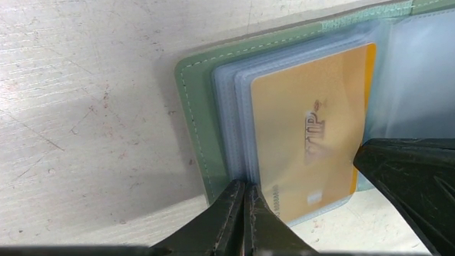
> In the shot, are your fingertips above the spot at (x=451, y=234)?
Yes
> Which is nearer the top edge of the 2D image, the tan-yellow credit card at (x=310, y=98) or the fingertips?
The tan-yellow credit card at (x=310, y=98)
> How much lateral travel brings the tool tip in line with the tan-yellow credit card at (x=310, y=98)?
Right by 2.6 cm
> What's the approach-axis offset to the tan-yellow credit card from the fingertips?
~1.7 cm
